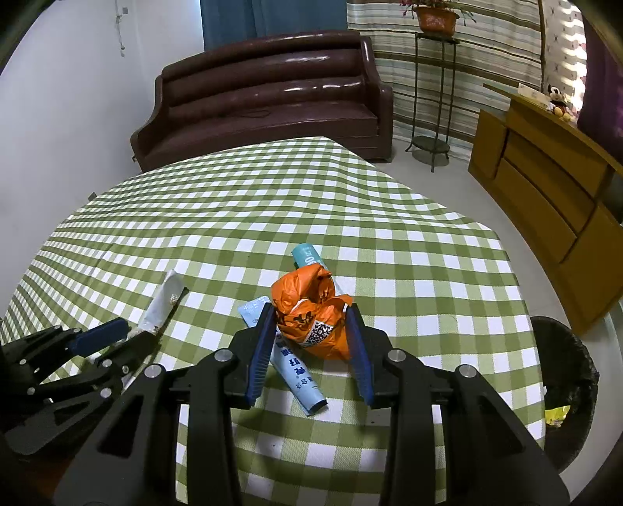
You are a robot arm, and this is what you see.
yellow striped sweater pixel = not in the image
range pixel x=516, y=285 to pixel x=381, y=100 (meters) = 1.46
